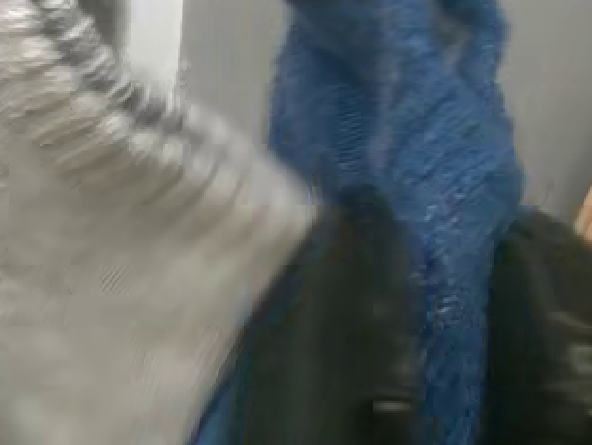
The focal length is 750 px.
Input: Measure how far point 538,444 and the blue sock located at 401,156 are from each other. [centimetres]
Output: ~3.3 centimetres
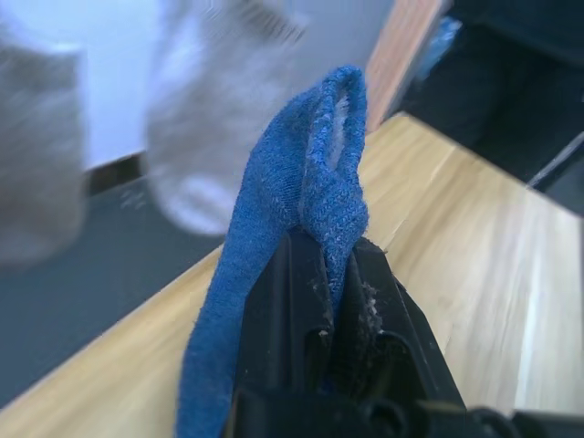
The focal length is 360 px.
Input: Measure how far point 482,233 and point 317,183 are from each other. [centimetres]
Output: ~28.8 centimetres
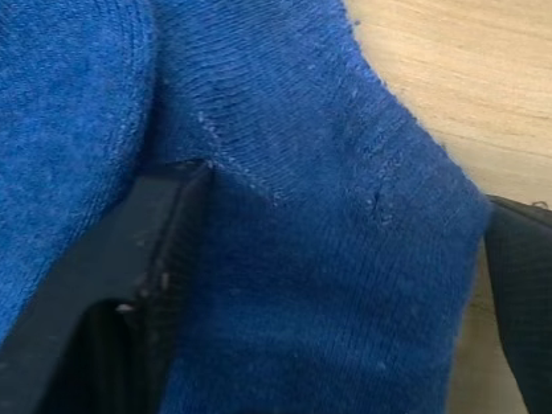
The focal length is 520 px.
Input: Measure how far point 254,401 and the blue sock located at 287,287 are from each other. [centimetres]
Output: ~2.0 centimetres
